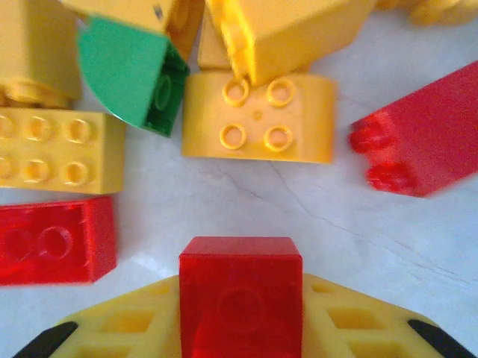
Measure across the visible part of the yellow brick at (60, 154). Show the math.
Actual size ≈ 3.1 cm
Endpoints: (59, 190), (63, 110)
Apparent size = √((63 - 59)² + (190 - 110)²) = 80 px
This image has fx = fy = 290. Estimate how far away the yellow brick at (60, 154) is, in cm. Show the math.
Depth = focal length · actual size / apparent size = 290 · 3.1 / 80 = 11.2 cm
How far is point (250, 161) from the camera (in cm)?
12.6
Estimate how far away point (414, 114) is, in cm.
9.0
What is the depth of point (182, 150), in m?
0.117
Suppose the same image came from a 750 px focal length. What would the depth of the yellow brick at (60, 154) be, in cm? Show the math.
Depth = focal length · actual size / apparent size = 750 · 3.1 / 80 = 29.1 cm
